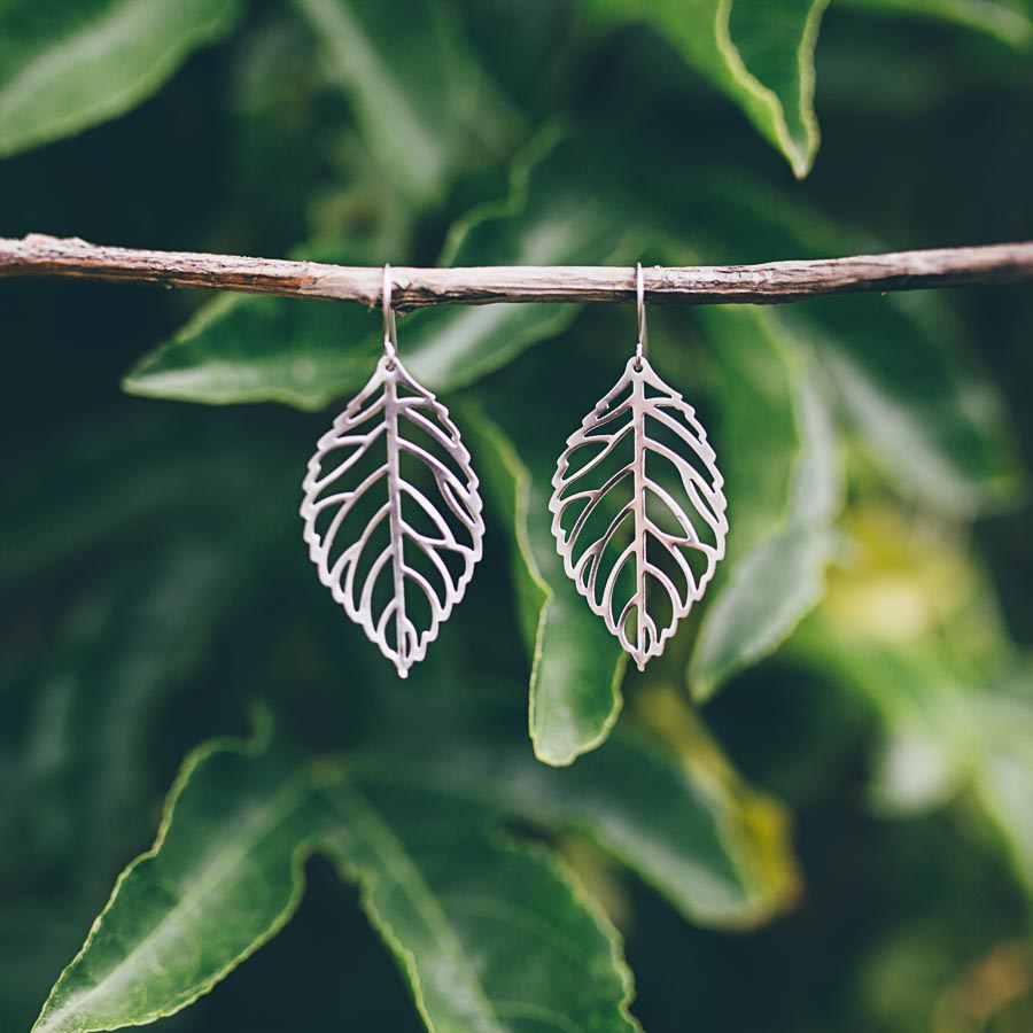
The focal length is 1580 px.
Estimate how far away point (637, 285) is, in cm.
18.7
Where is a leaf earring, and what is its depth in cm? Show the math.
Pixel: (394, 506)
Edge pixels: (383, 269), (401, 675)
Apparent size = sqrt((401 - 383)**2 + (675 - 269)**2) = 406 px
Real size ~ 5.3 cm
Distance = focal length * real size / apparent size = 1580 * 5.3 / 406 = 20.6 cm
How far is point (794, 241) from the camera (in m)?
0.267
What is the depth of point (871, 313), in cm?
28.3
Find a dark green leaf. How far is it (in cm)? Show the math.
Pixel: (430, 338)
Edge pixels: (134, 393), (623, 220)
Apparent size = sqrt((623 - 134)**2 + (393 - 220)**2) = 519 px
Real size ~ 7.6 cm
Distance = focal length * real size / apparent size = 1580 * 7.6 / 519 = 23.1 cm
